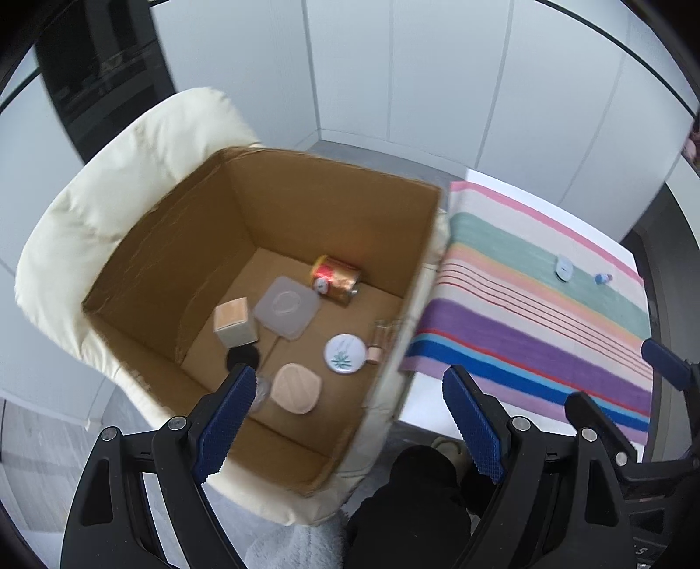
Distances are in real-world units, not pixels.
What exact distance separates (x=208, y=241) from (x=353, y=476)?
0.40 m

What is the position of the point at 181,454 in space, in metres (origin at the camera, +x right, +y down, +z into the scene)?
(-0.047, 0.045, 0.056)

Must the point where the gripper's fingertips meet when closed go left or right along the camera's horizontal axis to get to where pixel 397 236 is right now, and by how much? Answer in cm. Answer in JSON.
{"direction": "right", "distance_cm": 6.1}

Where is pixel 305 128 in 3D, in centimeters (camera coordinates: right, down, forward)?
(-23.4, -92.5, 126.8)

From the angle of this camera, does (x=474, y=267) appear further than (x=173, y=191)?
Yes

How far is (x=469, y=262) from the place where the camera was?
15.84 inches

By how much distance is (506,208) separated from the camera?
469mm

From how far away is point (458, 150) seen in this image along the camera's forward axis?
1073 mm

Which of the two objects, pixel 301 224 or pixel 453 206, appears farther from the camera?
pixel 453 206

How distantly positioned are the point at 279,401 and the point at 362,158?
130.7cm

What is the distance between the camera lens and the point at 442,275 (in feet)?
1.30

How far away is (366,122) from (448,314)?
4.039 feet

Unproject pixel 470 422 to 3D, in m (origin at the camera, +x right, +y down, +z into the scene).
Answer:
(0.045, 0.046, 0.083)

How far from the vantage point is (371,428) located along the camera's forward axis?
0.34 meters

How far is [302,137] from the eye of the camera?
4.235 feet

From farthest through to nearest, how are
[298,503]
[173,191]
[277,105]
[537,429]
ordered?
[277,105]
[173,191]
[298,503]
[537,429]

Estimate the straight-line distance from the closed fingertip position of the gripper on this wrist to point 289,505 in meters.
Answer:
0.19

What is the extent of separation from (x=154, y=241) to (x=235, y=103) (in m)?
0.89

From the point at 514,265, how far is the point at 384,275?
0.23 metres

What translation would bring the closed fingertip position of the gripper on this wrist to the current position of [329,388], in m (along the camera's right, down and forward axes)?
(-0.025, 0.092, 0.223)

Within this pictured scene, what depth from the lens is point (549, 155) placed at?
81.4 cm

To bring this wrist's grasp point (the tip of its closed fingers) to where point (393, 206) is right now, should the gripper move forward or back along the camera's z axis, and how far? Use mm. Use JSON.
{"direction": "forward", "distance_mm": 152}

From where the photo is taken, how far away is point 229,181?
34.4 cm

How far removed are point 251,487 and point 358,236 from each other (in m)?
0.32

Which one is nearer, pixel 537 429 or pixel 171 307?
pixel 537 429

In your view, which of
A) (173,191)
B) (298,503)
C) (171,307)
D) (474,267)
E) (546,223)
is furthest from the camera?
(546,223)

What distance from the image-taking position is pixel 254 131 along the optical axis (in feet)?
3.18
